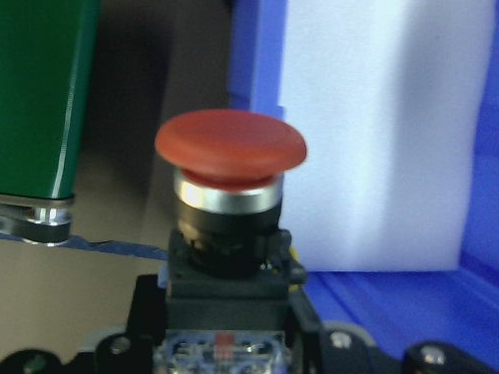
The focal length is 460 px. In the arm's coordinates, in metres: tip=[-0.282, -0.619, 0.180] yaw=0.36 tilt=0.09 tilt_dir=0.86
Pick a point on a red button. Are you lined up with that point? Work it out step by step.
Red button: pixel (225, 149)
Where the gripper would land: (215, 301)
Error right in the picture ≈ -0.001 m
Error up in the picture ≈ 0.056 m
Picture right, in the arm's axes = (cos(yaw), sin(yaw)) = (cos(0.36), sin(0.36)) = (0.936, 0.352)
Picture up, in the arm's axes = (-sin(yaw), cos(yaw)) = (-0.352, 0.936)
Move = error right × picture right + error up × picture up = -0.001 × (0.936, 0.352) + 0.056 × (-0.352, 0.936) = (-0.021, 0.052) m
New position = tip + move = (-0.282, -0.619) + (-0.021, 0.052) = (-0.303, -0.567) m
Length of the move = √((-0.021)² + 0.052²) = 0.056 m
Lined up (within 0.02 m)? 0.056 ≥ 0.02, so no
